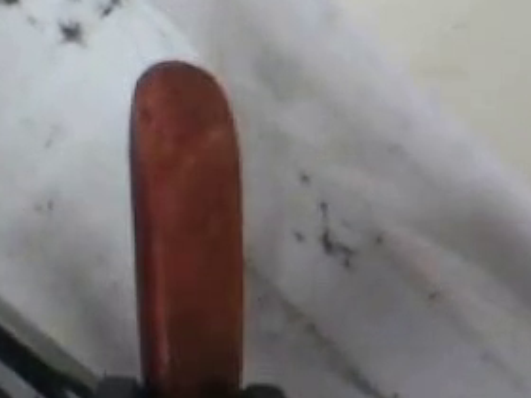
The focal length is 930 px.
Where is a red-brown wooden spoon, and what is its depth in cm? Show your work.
Pixel: (186, 218)
Edges: (144, 386), (241, 382)
Size in pixels = √((241 - 144)² + (386 - 382)²) = 97 px
True size ≈ 1.1 cm
Depth = focal length · true size / size in pixels = 930 · 1.1 / 97 = 10.5 cm
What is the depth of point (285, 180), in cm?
14.7
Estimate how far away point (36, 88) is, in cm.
15.0
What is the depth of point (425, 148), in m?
0.147
